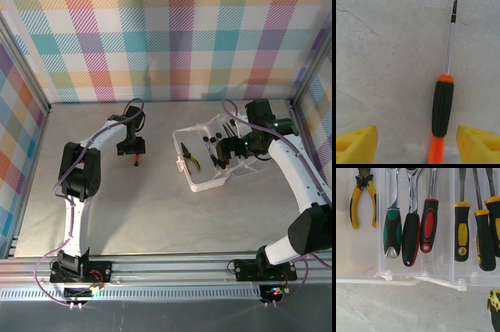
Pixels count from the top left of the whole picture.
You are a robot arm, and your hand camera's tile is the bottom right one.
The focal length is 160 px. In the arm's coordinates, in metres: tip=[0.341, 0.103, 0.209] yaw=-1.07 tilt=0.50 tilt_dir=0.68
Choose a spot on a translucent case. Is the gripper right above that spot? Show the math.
Translucent case: at (339, 250)
Where the gripper would land: (416, 269)
Gap right in the image ≈ -0.144 m
Gap up in the image ≈ 0.022 m
Image right, in the arm's axes = (cos(yaw), sin(yaw)) = (cos(-1.07), sin(-1.07)) = (0.480, -0.877)
Image up, in the arm's axes = (-sin(yaw), cos(yaw)) = (0.877, 0.480)
Move = gap right × image right + gap up × image up = -0.144 × (0.480, -0.877) + 0.022 × (0.877, 0.480) = (-0.050, 0.137) m
New position = tip + move = (0.341, 0.103) + (-0.050, 0.137) = (0.291, 0.240) m
Length of the move = √((-0.050)² + 0.137²) = 0.146 m
Lined up (within 0.02 m)? 0.146 ≥ 0.02, so no
